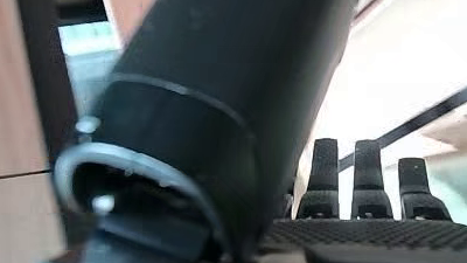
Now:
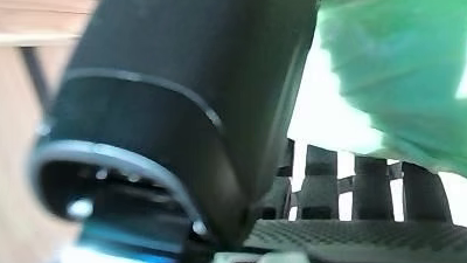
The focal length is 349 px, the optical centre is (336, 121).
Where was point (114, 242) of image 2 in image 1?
moved
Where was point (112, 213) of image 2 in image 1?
on the gripper
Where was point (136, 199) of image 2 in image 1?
on the gripper
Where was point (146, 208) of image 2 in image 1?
on the gripper
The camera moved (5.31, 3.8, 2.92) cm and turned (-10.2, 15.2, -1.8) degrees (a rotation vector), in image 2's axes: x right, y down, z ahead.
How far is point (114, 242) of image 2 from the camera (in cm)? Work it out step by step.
Match in image 1: it moved, so can't triangulate
Depth by eye ≈ 4.9 cm
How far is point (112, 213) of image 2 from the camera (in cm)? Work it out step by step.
Match in image 1: it moves with the camera, so can't triangulate
Depth by eye ≈ 5.0 cm
